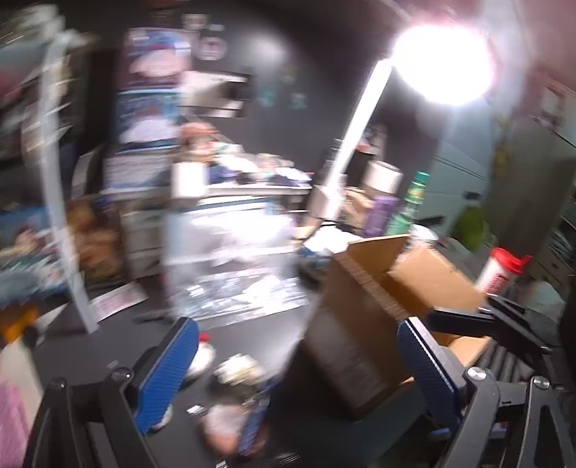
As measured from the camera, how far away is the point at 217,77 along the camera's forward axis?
0.448 meters

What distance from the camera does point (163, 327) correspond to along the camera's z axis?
0.331 m

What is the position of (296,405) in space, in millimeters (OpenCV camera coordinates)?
(9, 217, 281)

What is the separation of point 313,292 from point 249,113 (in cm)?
39.9

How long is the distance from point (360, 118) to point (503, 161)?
7.567ft

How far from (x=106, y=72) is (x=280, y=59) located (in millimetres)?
361

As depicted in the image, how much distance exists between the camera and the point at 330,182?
1.834 feet

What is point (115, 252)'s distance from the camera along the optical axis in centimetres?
34.8

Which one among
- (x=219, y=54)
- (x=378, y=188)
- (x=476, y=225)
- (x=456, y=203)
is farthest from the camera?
(x=476, y=225)

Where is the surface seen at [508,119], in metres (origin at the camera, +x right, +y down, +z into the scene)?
(1.855, -1.018, 1.474)

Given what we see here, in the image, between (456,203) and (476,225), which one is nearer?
(456,203)

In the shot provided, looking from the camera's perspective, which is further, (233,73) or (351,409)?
(233,73)

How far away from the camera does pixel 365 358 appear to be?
0.255 metres

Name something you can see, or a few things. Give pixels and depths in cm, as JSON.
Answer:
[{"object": "red-lidded canister", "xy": [501, 269], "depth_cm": 42.8}, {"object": "bright lamp", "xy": [441, 64], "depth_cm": 32.4}, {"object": "box", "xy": [364, 320], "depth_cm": 24.7}]

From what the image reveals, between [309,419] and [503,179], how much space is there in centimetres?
281.1

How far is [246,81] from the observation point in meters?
0.481

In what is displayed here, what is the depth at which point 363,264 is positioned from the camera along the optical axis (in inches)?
13.18

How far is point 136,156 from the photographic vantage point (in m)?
0.315
